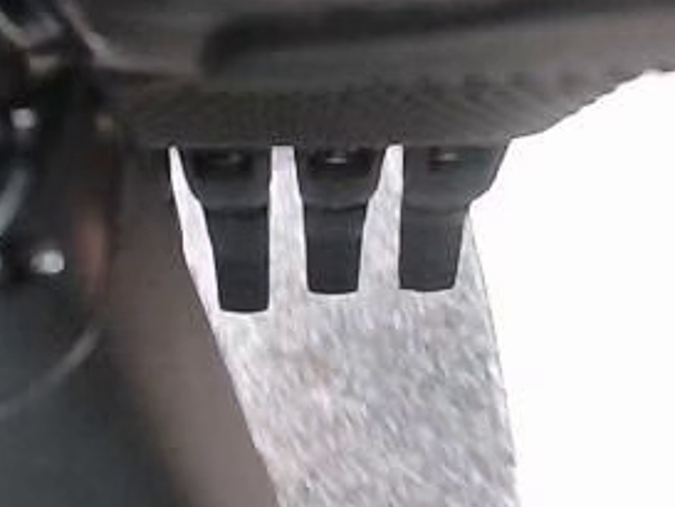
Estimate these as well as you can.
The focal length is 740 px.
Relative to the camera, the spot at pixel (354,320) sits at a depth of 45.3 cm.
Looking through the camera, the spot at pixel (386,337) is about 44.4 cm away.
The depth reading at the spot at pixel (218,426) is 8.3 cm.
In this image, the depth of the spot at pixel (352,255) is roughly 15.0 cm.
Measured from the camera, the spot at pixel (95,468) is 6.9 cm away.
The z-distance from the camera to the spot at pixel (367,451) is 41.0 cm.
